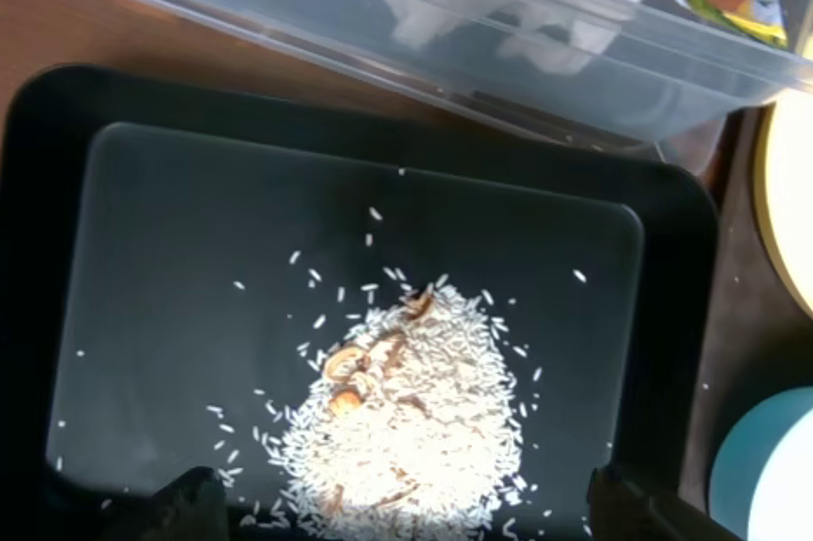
- jaw alignment to the black tray at column 173, row 181: left 3.9 in; up 0.4 in
- approach-axis distance from the gripper tips to the black tray at column 173, row 181: 6.6 in
